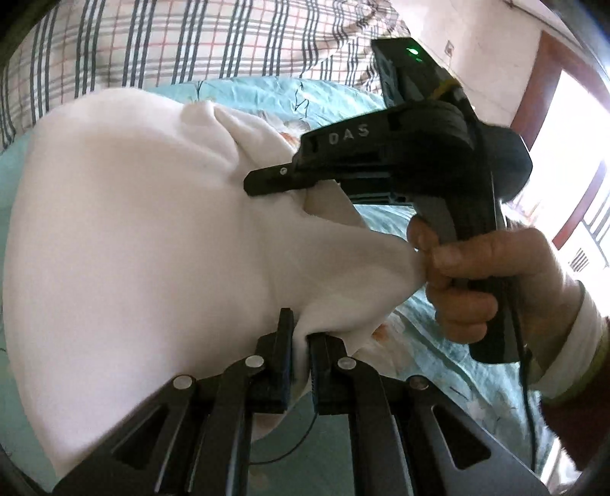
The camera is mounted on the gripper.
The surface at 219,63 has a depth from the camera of 25 cm.
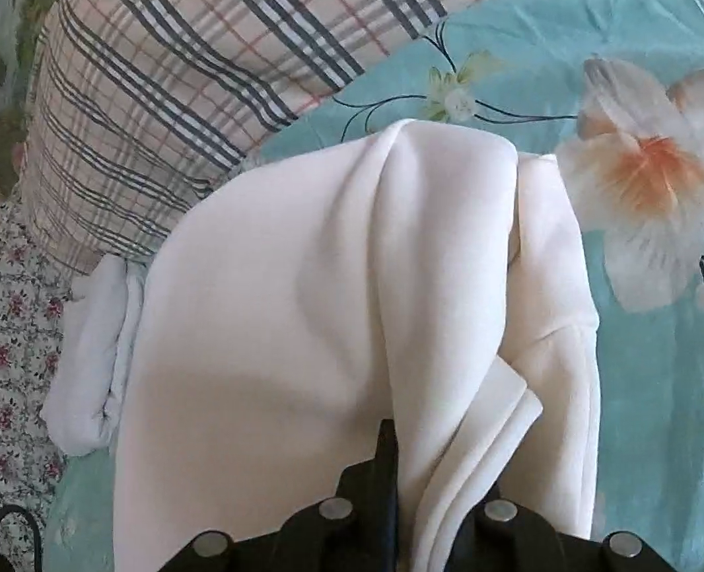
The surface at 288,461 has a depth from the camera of 13 cm.
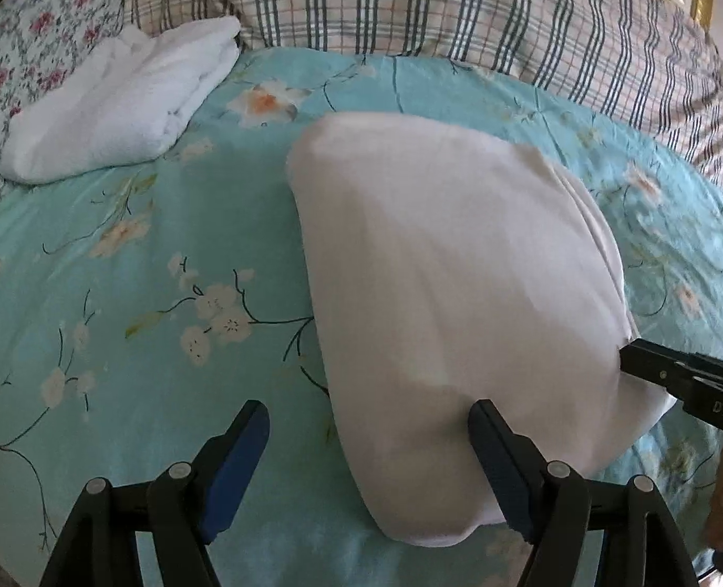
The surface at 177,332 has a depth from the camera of 17 cm.
